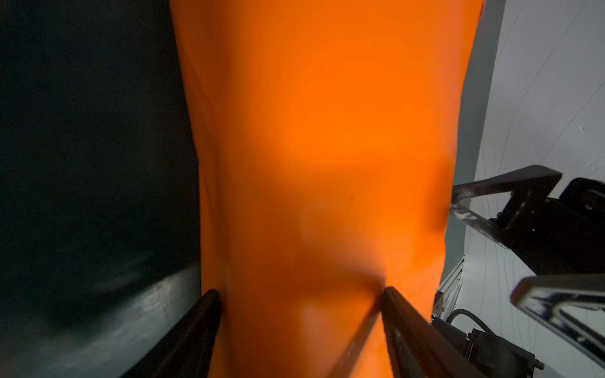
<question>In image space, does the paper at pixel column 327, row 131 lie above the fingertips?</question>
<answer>yes</answer>
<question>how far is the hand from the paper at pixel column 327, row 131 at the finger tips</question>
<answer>7.3 cm</answer>
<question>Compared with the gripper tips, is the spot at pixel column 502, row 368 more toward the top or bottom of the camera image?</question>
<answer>bottom</answer>
